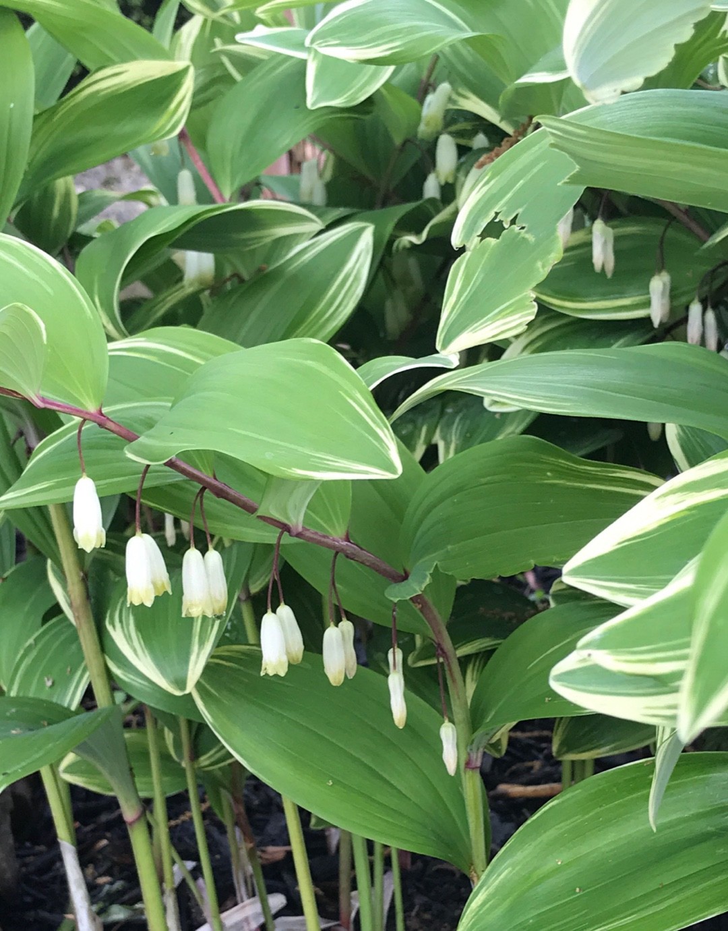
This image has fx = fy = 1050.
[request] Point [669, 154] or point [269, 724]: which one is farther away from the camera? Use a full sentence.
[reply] Seen from the camera, of point [669, 154] and point [269, 724] the further one is point [269, 724].
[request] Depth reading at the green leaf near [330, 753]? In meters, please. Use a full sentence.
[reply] From where the picture was taken, the green leaf near [330, 753] is about 0.302 m away.
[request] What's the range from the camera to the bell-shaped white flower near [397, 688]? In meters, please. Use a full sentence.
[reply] From the lens, the bell-shaped white flower near [397, 688] is about 0.284 m away.
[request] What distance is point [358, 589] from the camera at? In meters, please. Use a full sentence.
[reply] The estimated depth of point [358, 589] from the camera is 0.312 m.
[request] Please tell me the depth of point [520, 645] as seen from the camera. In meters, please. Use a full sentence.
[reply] The estimated depth of point [520, 645] from the camera is 0.305 m.
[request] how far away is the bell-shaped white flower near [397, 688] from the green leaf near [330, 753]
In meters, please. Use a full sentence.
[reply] The distance from the green leaf near [330, 753] to the bell-shaped white flower near [397, 688] is 0.034 m.
